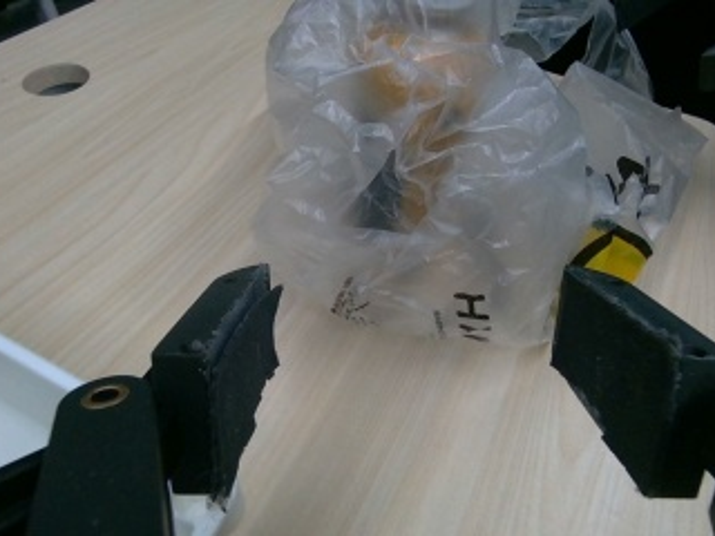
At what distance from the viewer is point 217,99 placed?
0.397m

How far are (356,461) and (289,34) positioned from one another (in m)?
0.190

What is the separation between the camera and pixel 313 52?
0.662ft

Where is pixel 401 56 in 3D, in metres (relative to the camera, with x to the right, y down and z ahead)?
(0.017, -0.082, 0.188)

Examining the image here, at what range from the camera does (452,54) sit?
0.186 meters

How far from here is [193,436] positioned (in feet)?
0.236

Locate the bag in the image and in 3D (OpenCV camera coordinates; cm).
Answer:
[436, 190], at (3.3, -3.2, 20.1)

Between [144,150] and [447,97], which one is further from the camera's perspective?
[144,150]

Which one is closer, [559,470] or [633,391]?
[633,391]

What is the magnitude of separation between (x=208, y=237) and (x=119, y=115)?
155 millimetres

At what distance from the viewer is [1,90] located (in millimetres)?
391

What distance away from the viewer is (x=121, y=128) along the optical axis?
0.368 meters

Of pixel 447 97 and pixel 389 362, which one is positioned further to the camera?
pixel 389 362

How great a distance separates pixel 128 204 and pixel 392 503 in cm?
24.3

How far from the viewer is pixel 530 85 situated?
19.9 centimetres

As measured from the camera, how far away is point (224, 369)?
0.240 ft

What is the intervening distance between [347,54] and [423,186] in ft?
0.203

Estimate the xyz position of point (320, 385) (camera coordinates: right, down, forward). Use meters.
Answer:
(-0.018, 0.059, 0.244)
